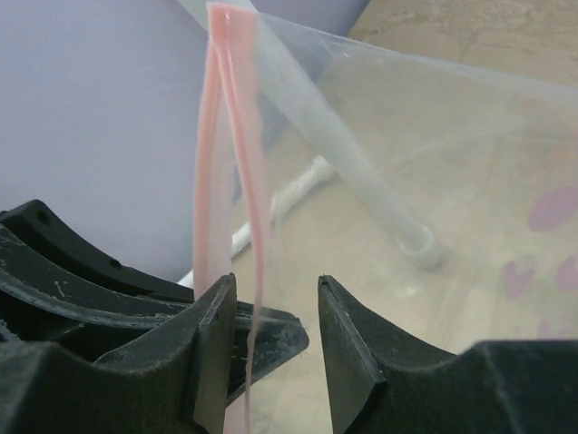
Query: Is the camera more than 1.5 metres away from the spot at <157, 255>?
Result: No.
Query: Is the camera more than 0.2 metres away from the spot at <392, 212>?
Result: Yes.
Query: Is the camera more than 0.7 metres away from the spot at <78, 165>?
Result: No.
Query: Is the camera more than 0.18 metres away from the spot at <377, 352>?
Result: No.
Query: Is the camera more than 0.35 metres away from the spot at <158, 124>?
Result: Yes.
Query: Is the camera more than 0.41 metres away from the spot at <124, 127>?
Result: Yes.
